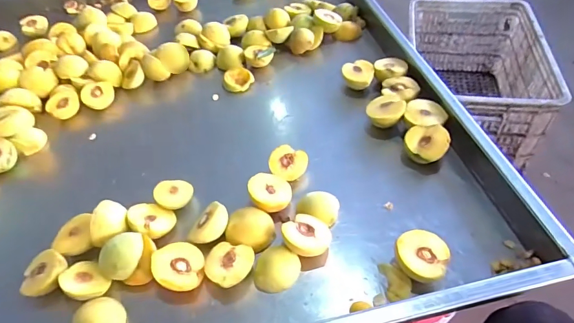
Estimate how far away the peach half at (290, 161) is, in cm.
62.5
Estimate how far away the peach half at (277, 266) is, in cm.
50.9
